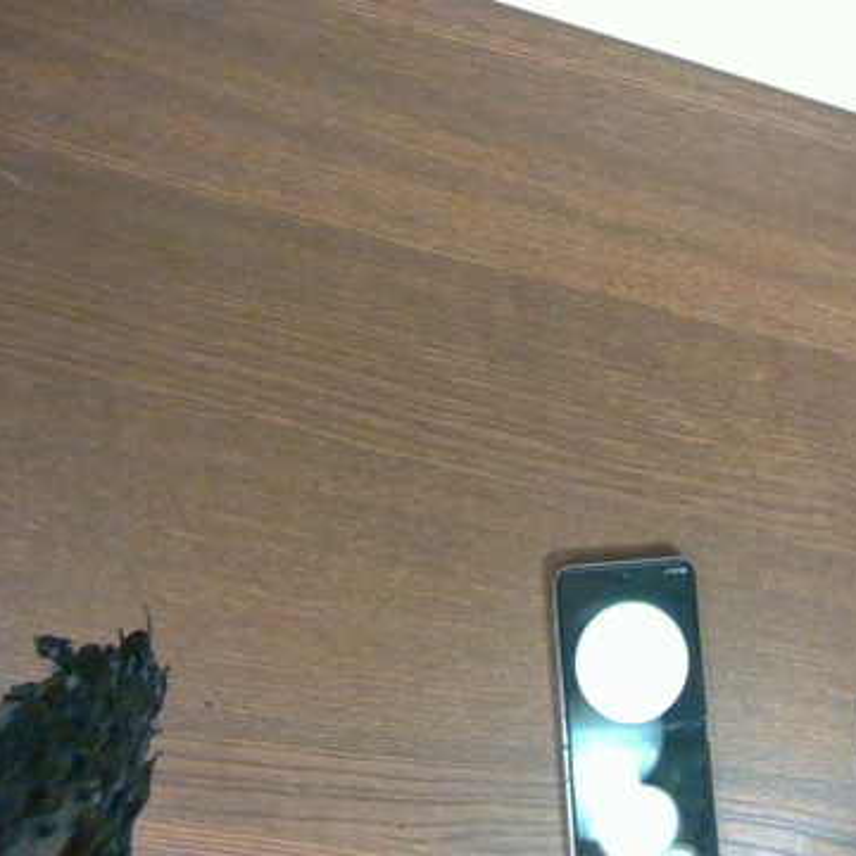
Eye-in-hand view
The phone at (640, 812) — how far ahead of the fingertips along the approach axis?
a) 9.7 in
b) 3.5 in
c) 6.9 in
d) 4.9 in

c

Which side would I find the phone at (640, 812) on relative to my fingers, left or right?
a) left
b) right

b

